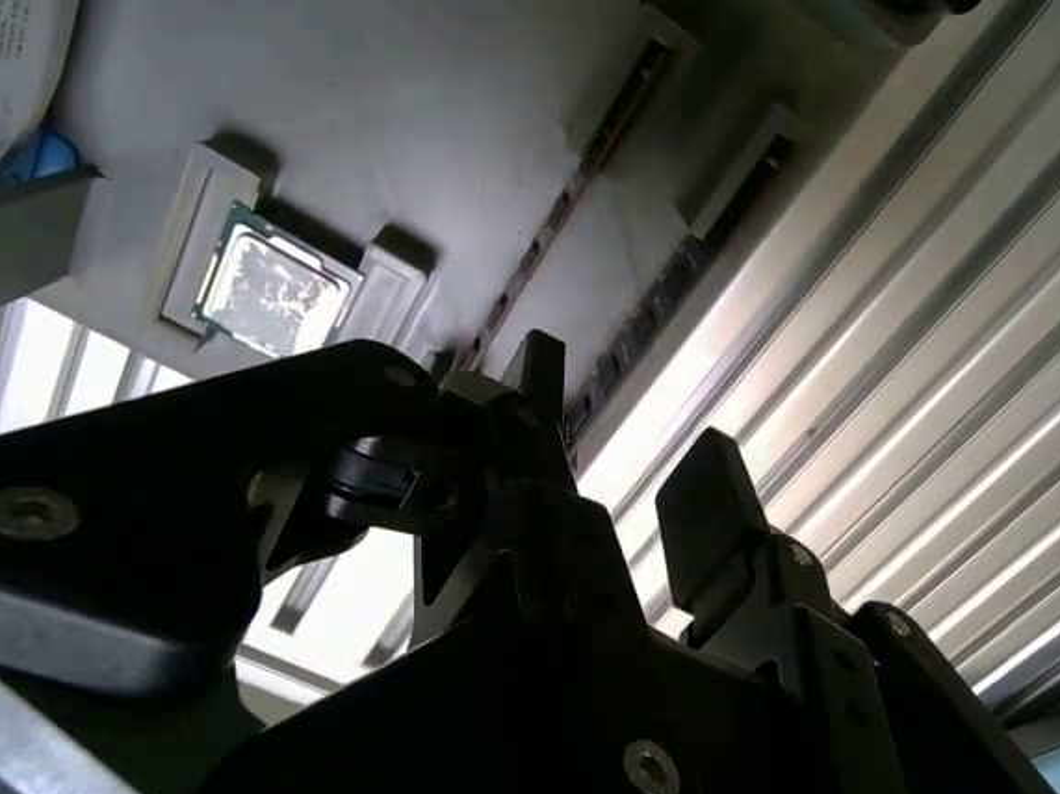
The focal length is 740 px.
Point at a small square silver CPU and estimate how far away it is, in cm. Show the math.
Pixel: (277, 295)
Opposite edges: (214, 258), (338, 327)
Apparent span = √((338 - 214)² + (327 - 258)²) = 142 px
Actual span ≈ 3.7 cm
Distance = focal length · actual span / apparent span = 740 · 3.7 / 142 = 19.3 cm
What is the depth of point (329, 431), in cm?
9.3
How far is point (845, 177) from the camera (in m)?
0.20
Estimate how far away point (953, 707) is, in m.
0.10
